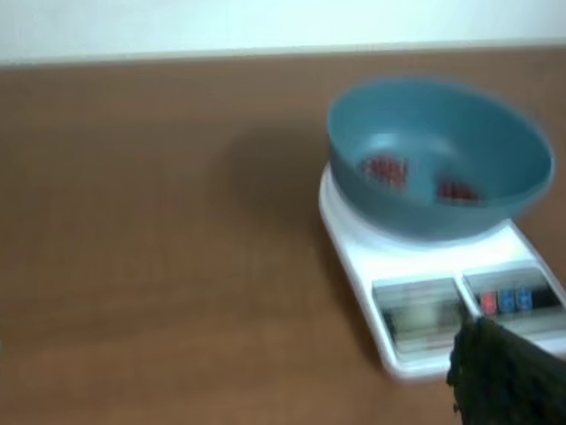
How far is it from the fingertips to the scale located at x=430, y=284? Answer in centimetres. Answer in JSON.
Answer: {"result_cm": 31.5}
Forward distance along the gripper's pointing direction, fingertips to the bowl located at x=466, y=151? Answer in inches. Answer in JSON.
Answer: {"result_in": 13.0}
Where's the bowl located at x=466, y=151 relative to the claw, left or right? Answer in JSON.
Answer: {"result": "right"}
